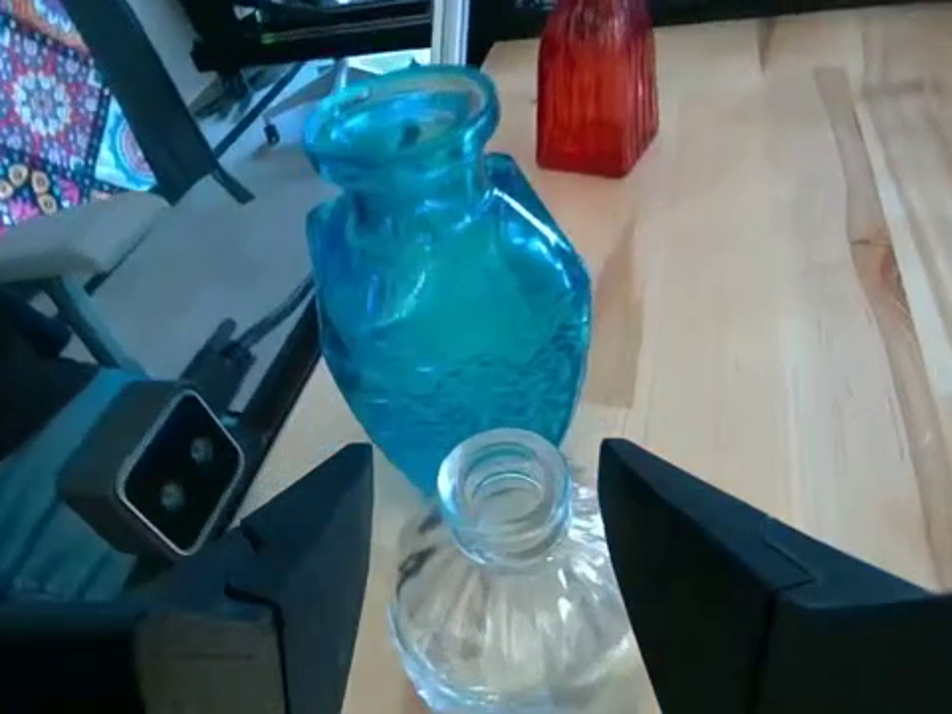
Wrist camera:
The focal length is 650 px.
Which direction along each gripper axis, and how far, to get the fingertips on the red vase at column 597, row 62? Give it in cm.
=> It's 7.1 cm right, 8.0 cm up and 24.2 cm forward in the gripper's frame.
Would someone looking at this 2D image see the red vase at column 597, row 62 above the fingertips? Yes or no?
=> Yes.
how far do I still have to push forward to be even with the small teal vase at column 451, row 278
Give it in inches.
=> Close to 2.0 in.
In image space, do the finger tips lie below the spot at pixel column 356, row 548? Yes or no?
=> No.
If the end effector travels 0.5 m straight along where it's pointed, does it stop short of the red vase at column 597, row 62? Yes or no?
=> no
